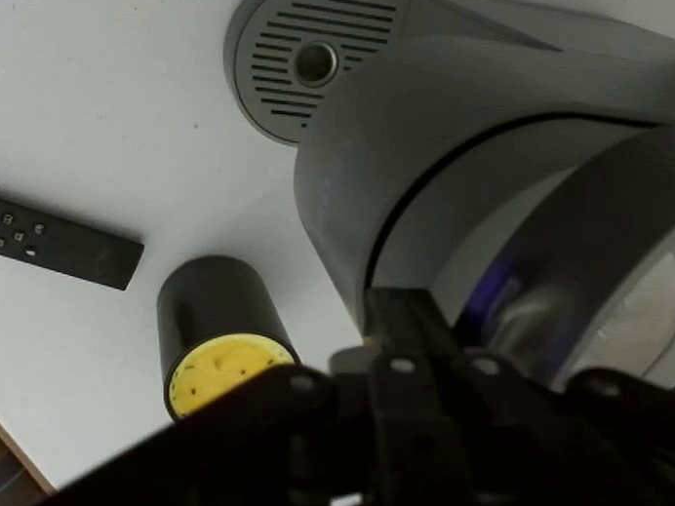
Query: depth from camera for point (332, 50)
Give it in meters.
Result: 0.459m
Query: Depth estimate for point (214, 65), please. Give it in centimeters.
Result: 45.7cm
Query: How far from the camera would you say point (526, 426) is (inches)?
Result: 4.1in
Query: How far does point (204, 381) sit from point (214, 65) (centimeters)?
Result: 20.4cm
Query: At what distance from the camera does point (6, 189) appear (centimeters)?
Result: 45.3cm
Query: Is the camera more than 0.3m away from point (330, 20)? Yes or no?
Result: Yes
